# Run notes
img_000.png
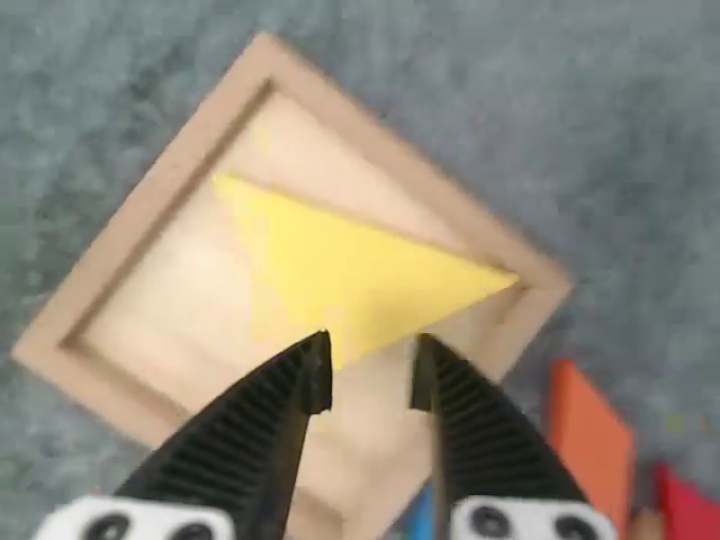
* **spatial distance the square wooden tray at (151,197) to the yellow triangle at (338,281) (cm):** 6.2
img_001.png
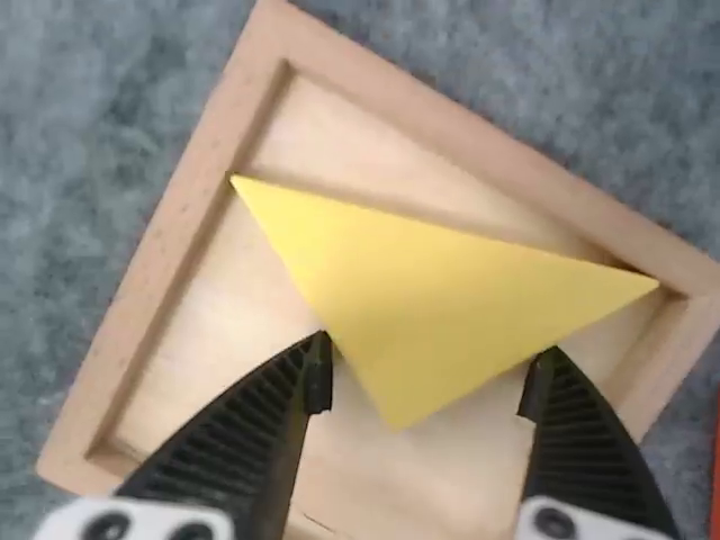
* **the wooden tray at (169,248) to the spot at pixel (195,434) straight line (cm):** 4.9
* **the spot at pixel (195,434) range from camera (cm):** 9.0
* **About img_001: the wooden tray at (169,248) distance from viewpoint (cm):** 12.1
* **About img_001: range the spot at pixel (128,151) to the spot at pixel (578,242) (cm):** 11.1
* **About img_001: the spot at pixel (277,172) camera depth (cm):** 12.3
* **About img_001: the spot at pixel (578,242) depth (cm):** 12.3
